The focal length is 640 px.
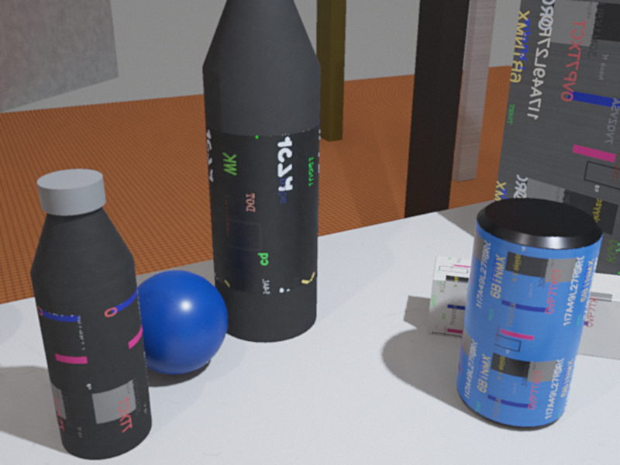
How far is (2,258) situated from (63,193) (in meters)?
2.199

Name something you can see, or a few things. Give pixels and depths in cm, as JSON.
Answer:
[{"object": "bottle", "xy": [90, 320], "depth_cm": 31.5}, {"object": "ball", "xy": [180, 321], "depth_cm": 38.5}, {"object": "can", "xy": [525, 309], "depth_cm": 34.1}]

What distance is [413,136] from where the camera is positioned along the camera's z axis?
1640 millimetres

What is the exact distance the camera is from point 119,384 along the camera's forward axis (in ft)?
1.106

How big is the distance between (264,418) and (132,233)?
86.48 inches

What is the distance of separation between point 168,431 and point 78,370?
73 mm

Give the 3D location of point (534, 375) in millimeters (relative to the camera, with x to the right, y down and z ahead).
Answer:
(124, 79, 356)

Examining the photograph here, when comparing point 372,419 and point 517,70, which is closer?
point 372,419

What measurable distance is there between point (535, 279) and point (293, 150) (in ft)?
0.540

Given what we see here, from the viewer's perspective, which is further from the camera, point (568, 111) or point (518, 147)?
point (518, 147)

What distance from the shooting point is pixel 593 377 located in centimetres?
42.2

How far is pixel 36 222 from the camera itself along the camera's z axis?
101.29 inches

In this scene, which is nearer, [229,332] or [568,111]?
[229,332]

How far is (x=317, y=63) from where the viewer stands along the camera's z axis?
0.406 m

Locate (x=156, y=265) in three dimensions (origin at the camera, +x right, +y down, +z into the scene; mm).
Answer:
(-533, 114, 2229)

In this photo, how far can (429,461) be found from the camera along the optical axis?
1.151 feet

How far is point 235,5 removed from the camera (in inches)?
15.13

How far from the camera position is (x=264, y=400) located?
39.7 centimetres
